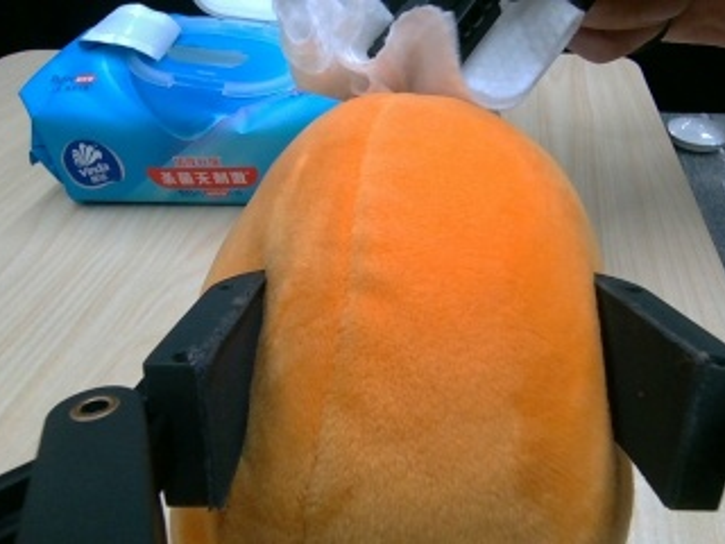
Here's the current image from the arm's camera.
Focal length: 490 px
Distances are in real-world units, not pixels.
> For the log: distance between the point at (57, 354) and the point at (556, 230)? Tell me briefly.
About 8.4in.
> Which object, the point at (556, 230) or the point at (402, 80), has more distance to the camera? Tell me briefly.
Looks like the point at (402, 80).
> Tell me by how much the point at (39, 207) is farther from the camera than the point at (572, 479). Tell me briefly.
I'd say 9.0in.
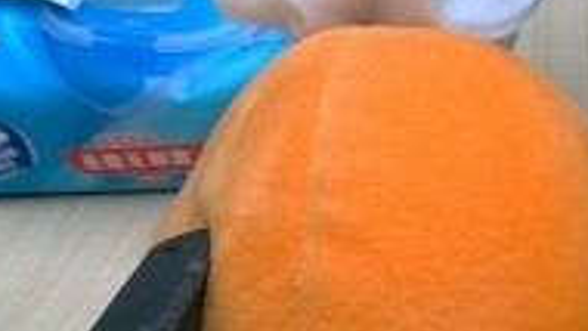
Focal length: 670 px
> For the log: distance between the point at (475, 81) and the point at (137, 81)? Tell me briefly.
About 7.3in.
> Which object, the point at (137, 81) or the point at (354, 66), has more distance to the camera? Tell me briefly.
Looks like the point at (137, 81).
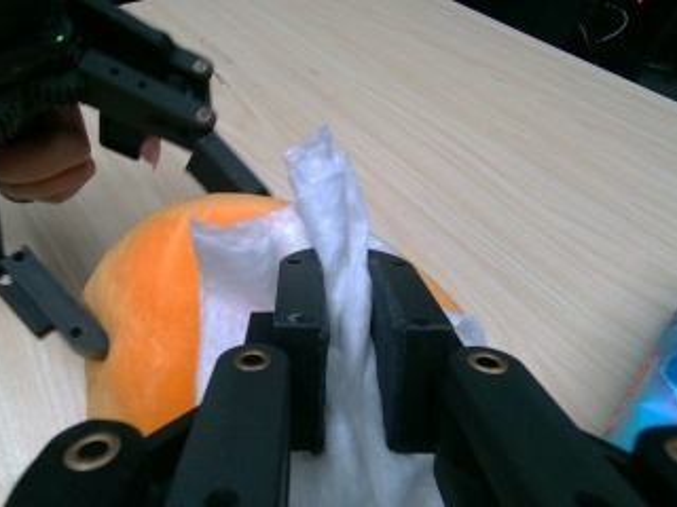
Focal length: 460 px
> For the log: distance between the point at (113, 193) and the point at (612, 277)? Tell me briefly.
About 12.4in.
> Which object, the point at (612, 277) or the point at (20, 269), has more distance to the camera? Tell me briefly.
Looks like the point at (612, 277).
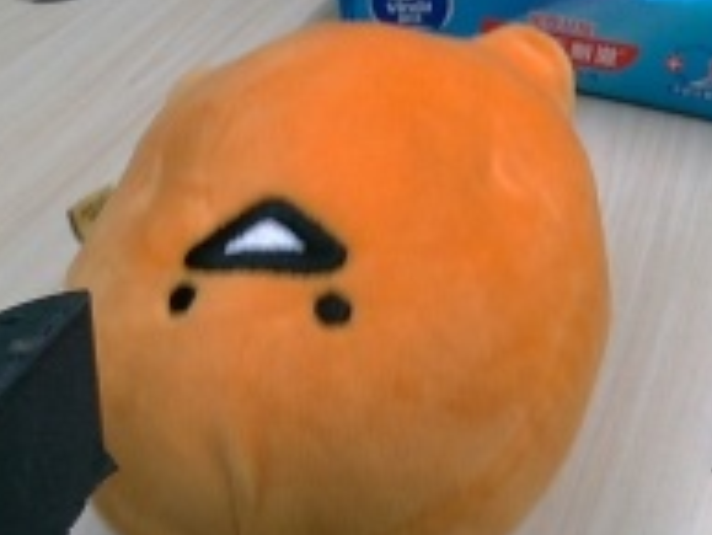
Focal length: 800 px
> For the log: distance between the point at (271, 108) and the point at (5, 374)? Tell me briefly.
About 3.8in.
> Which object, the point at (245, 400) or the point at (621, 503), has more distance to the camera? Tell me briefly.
Looks like the point at (621, 503).
